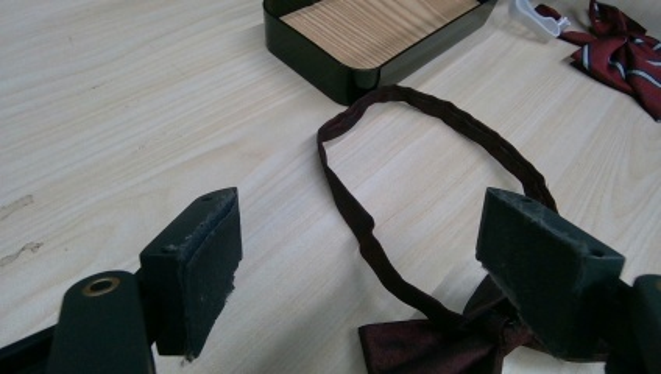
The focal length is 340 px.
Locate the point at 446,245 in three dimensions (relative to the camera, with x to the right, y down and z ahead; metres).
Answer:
(0.061, 0.031, 0.178)

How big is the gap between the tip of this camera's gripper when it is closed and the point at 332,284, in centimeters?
6.0

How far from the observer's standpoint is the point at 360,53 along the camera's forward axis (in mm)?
242

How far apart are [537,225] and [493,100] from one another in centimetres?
20.3

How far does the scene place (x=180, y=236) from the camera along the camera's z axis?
0.07 m

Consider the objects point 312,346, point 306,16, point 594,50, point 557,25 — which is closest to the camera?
point 312,346

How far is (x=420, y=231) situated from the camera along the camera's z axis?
18.1 centimetres

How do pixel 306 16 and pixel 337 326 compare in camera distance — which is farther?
pixel 306 16

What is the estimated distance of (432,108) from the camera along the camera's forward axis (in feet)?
0.75

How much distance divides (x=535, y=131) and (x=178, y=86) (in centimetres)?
24.3

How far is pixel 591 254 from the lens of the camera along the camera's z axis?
0.210 feet

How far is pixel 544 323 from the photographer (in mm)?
72

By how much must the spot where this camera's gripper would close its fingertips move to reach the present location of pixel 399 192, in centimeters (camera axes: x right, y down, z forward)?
(3.0, -0.4, 7.9)

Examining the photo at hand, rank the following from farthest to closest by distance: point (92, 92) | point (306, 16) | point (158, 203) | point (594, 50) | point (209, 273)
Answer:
point (594, 50) > point (306, 16) > point (92, 92) > point (158, 203) > point (209, 273)

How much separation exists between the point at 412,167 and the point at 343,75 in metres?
0.07

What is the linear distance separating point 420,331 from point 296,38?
18.0 centimetres

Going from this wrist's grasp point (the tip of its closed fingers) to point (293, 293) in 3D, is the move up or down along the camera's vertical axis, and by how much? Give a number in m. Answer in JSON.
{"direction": "down", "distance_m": 0.041}

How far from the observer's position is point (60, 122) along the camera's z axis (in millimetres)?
187

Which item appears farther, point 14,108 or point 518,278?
point 14,108

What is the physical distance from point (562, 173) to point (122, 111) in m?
0.28

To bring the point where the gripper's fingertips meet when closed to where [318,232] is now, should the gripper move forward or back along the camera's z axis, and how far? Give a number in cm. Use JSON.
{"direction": "forward", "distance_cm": 5.8}

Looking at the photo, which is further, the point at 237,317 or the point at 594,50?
the point at 594,50

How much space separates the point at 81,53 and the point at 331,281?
0.710 feet

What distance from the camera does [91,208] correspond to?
0.16 meters

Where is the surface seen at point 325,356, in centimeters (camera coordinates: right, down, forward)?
(-0.2, 7.1, 14.1)

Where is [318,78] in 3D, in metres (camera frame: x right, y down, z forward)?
(-0.008, -0.071, 0.221)

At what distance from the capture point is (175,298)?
66 millimetres
